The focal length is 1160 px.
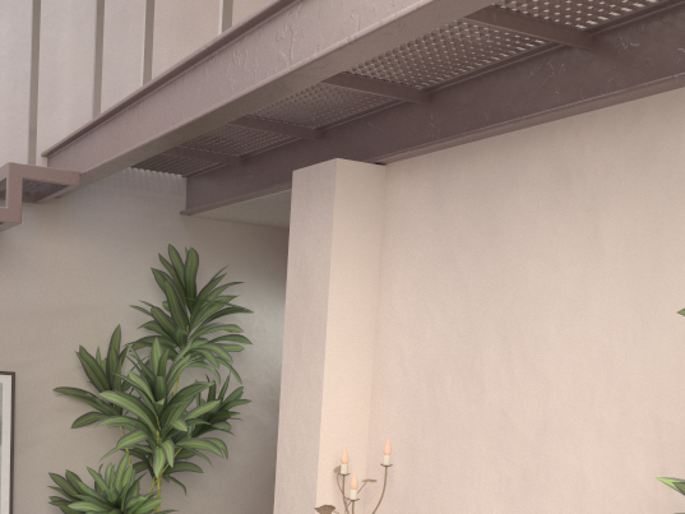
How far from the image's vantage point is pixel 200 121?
3.68 meters

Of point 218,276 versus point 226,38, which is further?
point 218,276

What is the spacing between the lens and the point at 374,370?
4.07 metres

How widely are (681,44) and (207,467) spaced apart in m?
4.11

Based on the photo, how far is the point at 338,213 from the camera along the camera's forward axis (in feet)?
13.3

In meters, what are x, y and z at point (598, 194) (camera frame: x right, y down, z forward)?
(0.65, -0.16, 2.99)

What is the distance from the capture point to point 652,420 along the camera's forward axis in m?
2.67

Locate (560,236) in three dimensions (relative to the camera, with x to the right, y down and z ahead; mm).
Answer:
(580, -53, 3118)

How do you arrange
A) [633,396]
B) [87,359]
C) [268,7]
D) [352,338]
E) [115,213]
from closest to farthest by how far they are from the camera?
[633,396] → [268,7] → [352,338] → [87,359] → [115,213]

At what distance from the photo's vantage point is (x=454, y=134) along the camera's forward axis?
368cm

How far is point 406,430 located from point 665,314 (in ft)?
4.33

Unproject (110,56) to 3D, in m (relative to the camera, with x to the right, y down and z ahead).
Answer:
(-1.13, -0.95, 6.14)

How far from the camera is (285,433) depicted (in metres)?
4.29

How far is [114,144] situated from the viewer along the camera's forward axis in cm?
472

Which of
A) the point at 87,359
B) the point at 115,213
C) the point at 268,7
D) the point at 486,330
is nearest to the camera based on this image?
the point at 268,7

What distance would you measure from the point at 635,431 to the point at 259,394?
383 cm

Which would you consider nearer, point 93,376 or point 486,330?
point 486,330

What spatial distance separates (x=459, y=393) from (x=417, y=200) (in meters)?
0.71

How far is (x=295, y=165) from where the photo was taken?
192 inches

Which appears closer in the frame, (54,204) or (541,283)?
(541,283)

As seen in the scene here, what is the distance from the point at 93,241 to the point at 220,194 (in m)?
0.76

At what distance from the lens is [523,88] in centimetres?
335

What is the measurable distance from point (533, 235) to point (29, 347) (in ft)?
11.1
